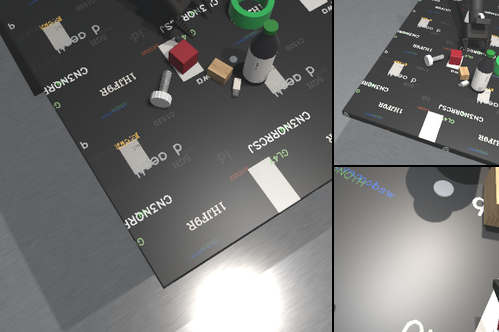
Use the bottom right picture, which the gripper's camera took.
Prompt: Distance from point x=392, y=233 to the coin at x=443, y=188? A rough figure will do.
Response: approximately 6 centimeters

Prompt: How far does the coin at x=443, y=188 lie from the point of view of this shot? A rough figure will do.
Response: approximately 21 centimeters

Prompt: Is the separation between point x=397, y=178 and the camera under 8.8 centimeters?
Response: no

